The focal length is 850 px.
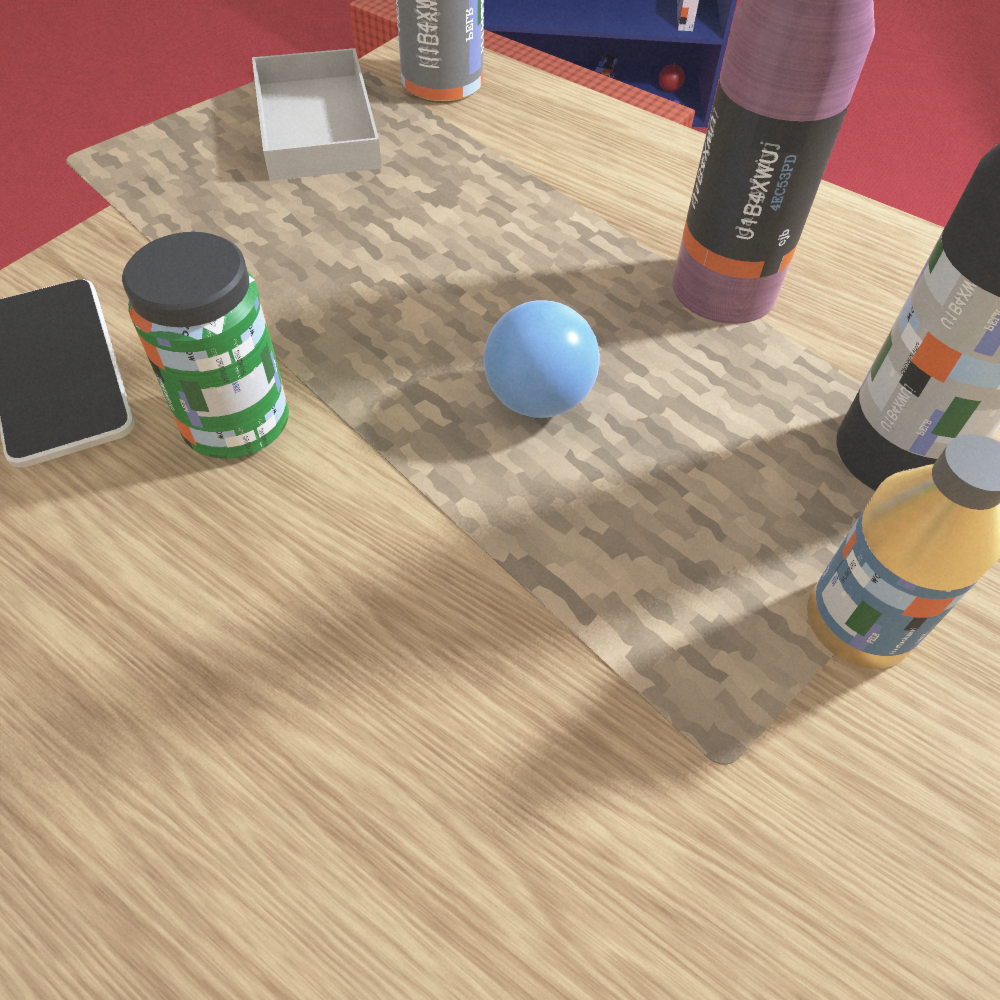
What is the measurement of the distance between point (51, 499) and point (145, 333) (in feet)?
0.43

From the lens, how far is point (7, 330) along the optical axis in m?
0.57

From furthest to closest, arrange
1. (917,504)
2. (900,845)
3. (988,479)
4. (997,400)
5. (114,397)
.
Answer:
1. (114,397)
2. (997,400)
3. (900,845)
4. (917,504)
5. (988,479)

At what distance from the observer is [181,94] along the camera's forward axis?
2337 mm

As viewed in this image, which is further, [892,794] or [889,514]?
[892,794]

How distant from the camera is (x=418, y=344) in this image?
1.897ft

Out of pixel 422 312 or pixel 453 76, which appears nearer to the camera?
pixel 422 312

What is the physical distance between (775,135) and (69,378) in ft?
1.49

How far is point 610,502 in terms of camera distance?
1.654 feet

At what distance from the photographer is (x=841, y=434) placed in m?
0.53

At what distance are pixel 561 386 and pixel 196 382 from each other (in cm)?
20.2

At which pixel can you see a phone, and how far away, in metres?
(58, 375), 0.544 metres

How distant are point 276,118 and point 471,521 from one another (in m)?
0.45

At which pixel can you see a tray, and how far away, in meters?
(315,114), 0.736 meters

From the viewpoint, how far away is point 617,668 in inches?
17.40

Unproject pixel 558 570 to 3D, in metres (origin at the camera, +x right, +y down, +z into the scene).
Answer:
(0.033, 0.039, 0.476)

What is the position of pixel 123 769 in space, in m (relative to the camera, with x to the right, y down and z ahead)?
(-0.180, 0.129, 0.406)

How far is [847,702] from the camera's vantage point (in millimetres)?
435

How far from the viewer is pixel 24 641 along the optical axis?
1.457ft
